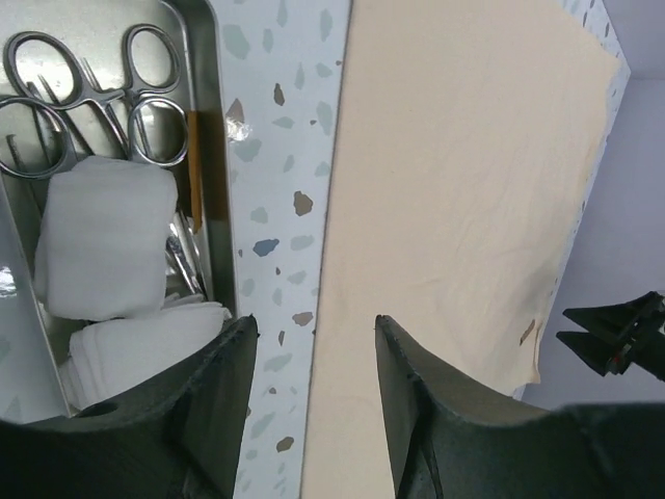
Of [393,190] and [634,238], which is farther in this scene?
[634,238]

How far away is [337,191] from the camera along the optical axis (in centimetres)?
28.9

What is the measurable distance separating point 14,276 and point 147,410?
144 millimetres

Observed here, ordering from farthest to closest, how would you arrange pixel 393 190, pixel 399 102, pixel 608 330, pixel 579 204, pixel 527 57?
1. pixel 579 204
2. pixel 608 330
3. pixel 527 57
4. pixel 393 190
5. pixel 399 102

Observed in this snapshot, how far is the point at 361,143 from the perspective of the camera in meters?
0.29

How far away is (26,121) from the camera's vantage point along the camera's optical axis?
156mm

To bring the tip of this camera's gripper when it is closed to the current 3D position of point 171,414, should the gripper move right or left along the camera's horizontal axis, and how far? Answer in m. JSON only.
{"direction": "left", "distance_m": 0.020}

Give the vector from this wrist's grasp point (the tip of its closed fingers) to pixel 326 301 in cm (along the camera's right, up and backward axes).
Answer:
(-0.1, -1.4, -16.7)

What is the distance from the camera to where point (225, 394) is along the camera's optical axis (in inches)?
3.99

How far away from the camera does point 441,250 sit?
0.42 m

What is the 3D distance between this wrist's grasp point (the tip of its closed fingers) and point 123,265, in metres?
0.09

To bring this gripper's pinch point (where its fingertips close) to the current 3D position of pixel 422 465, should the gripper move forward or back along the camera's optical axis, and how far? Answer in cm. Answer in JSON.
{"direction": "back", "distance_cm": 7.2}

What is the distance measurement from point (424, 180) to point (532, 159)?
0.25m

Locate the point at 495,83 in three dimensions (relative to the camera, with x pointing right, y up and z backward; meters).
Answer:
(0.156, 0.169, -0.403)

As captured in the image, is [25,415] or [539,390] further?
[539,390]

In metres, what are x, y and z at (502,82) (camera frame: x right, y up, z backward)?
(0.167, 0.175, -0.412)

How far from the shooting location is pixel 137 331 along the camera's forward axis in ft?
0.61

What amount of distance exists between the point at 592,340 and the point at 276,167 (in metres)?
0.61

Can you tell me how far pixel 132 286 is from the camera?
18.0 cm

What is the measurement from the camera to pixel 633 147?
78.3cm

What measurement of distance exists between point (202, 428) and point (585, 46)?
672mm

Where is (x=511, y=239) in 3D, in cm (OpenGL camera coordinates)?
(23.8, 1.8, -55.7)

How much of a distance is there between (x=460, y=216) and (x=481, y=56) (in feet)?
0.51

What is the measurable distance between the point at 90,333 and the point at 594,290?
90.8cm

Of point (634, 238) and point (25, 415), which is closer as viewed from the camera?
point (25, 415)

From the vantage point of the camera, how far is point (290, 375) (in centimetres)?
31.3

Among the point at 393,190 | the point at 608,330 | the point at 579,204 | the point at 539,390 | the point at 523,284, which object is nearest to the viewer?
the point at 393,190
